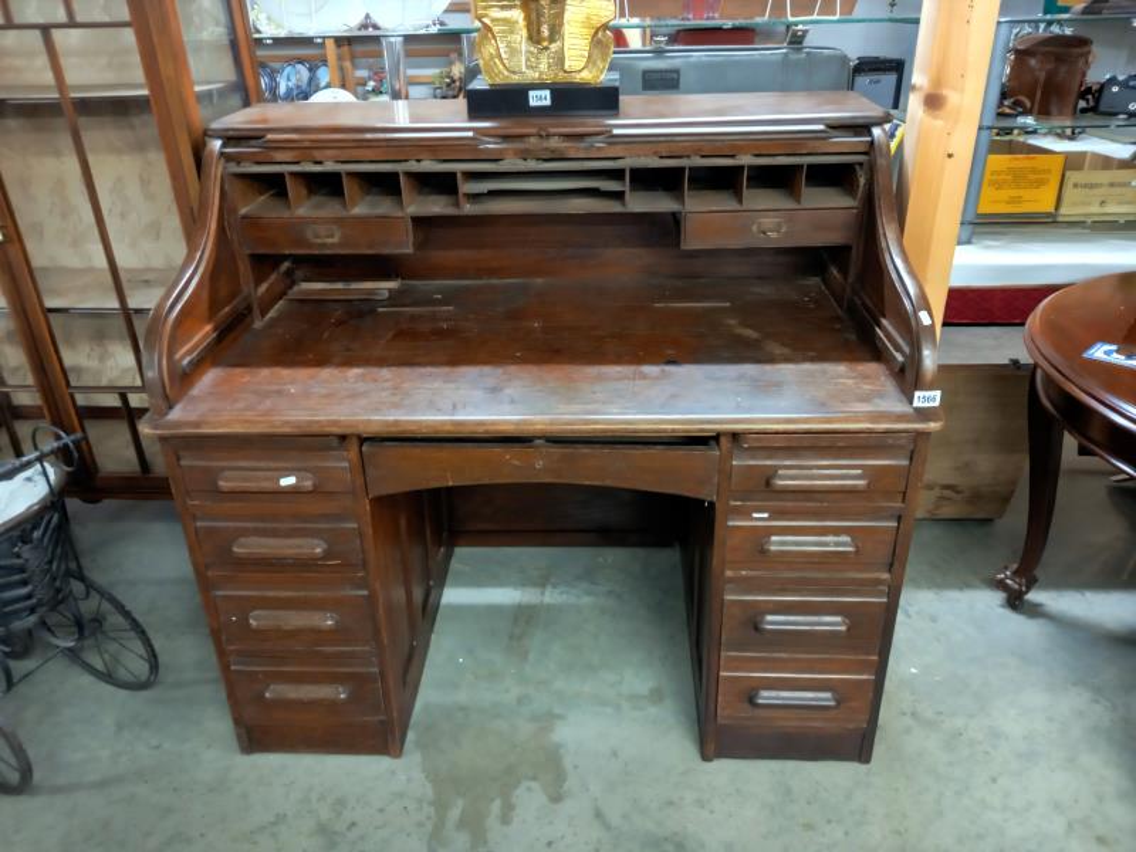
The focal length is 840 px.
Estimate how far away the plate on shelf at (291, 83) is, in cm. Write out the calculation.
Endpoints: (293, 61), (293, 101)
Physical size ≈ 16.7 cm
Size in pixels = 101 − 61 = 40 px
Distance = focal length × physical size ÷ size in pixels = 840 × 16.7 ÷ 40 = 350.7 cm
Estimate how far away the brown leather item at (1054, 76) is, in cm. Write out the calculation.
Endpoints: (1006, 76), (1086, 76)
Physical size ≈ 21.7 cm
Size in pixels = 1086 − 1006 = 80 px
Distance = focal length × physical size ÷ size in pixels = 840 × 21.7 ÷ 80 = 227.8 cm
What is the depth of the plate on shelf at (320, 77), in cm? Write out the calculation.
Endpoints: (326, 63), (312, 95)
Physical size ≈ 15.2 cm
Size in pixels = √((326 − 312)² + (95 − 63)²) = 35 px
Distance = focal length × physical size ÷ size in pixels = 840 × 15.2 ÷ 35 = 364.8 cm
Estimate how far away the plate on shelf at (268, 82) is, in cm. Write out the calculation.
Endpoints: (264, 62), (270, 101)
Physical size ≈ 15.3 cm
Size in pixels = √((270 − 264)² + (101 − 62)²) = 39 px
Distance = focal length × physical size ÷ size in pixels = 840 × 15.3 ÷ 39 = 329.5 cm
